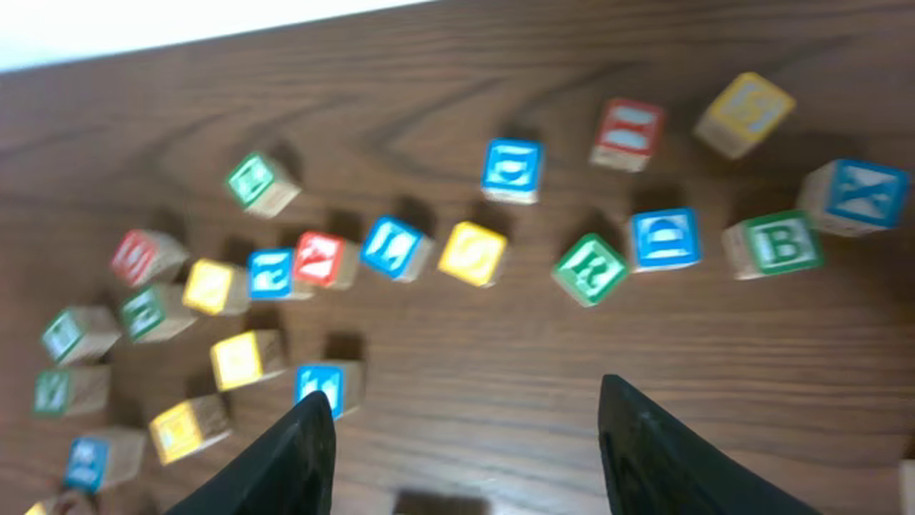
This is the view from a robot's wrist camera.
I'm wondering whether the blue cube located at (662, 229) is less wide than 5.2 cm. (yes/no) yes
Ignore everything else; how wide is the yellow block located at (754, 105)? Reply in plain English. I'd put it at 3.2 cm.
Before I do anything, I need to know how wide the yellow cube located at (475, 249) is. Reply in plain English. Around 3.2 cm, I'd say.
